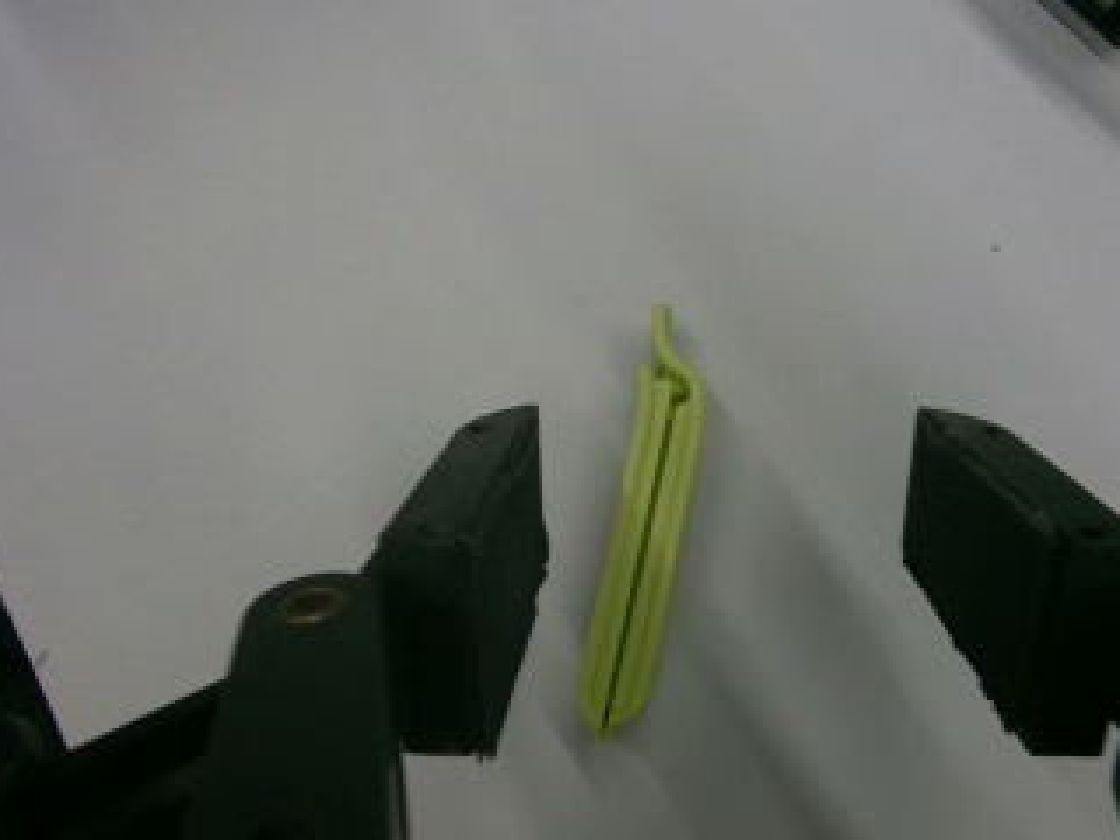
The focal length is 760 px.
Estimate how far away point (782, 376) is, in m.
0.134
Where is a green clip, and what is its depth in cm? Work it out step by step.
Location: (645, 540)
Edges: (604, 741), (680, 360)
Apparent span = √((680 - 604)² + (741 - 360)²) = 389 px
True span ≈ 6.2 cm
Distance = focal length × true span / apparent span = 760 × 6.2 / 389 = 12.1 cm
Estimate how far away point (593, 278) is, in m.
0.140
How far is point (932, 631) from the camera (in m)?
0.121
